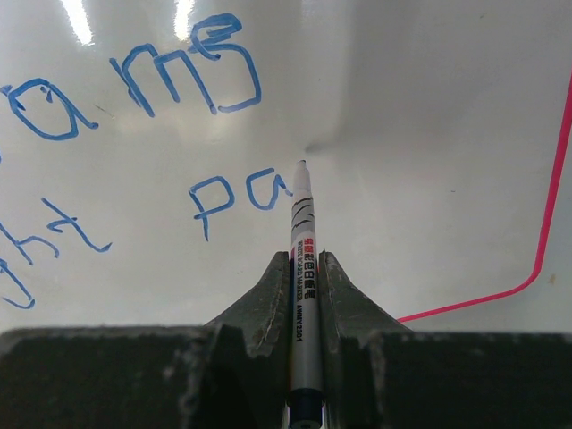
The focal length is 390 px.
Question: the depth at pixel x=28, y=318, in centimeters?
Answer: The camera is 27.7 cm from pixel x=28, y=318.

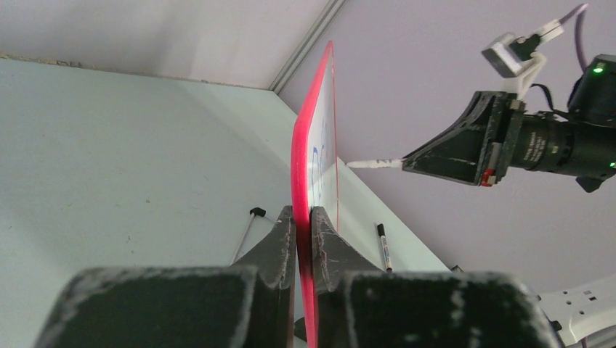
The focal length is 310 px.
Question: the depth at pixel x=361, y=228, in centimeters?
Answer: The camera is 65.2 cm from pixel x=361, y=228.

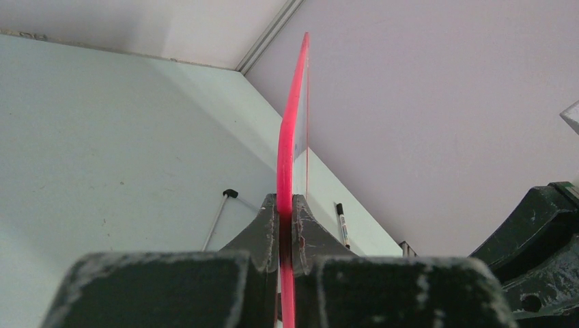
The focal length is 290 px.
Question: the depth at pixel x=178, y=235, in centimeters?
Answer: The camera is 34.7 cm from pixel x=178, y=235.

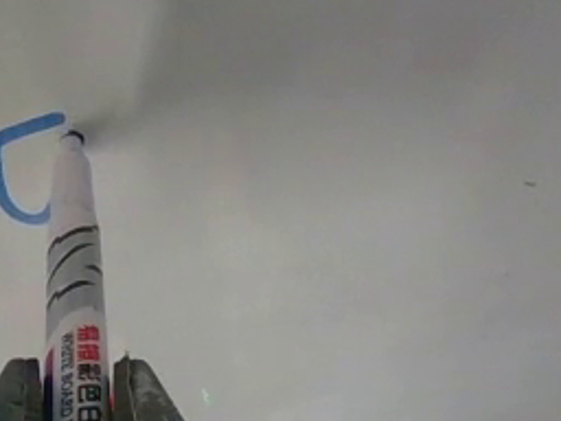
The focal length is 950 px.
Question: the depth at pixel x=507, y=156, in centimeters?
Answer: The camera is 22.9 cm from pixel x=507, y=156.

